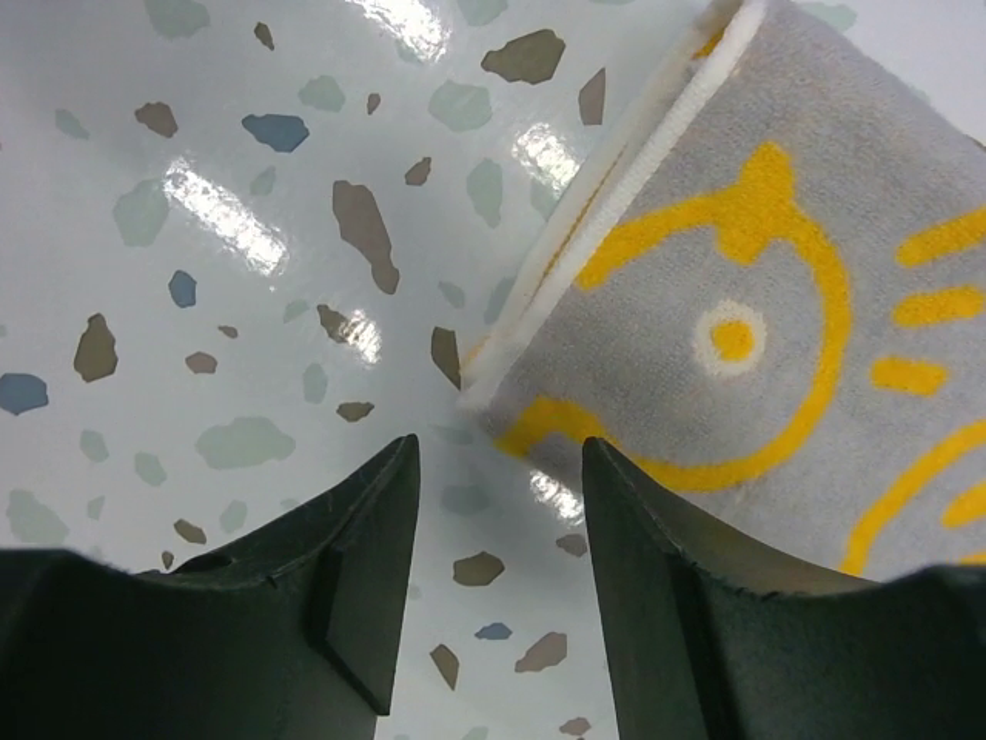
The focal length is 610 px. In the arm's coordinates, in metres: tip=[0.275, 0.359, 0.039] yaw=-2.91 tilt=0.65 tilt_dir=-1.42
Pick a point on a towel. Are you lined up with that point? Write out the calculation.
Towel: pixel (744, 304)
Spot straight below the gripper: (496, 430)
Error right in the picture ≈ 0.062 m
Error up in the picture ≈ 0.035 m
Picture right, in the arm's axes = (cos(yaw), sin(yaw)) = (cos(-2.91), sin(-2.91)) = (-0.973, -0.230)
Picture up, in the arm's axes = (-sin(yaw), cos(yaw)) = (0.230, -0.973)
Move = error right × picture right + error up × picture up = 0.062 × (-0.973, -0.230) + 0.035 × (0.230, -0.973) = (-0.052, -0.048) m
New position = tip + move = (0.275, 0.359) + (-0.052, -0.048) = (0.223, 0.311) m
Length of the move = √((-0.052)² + (-0.048)²) = 0.071 m
Lined up (within 0.02 m)? 0.071 ≥ 0.02, so no
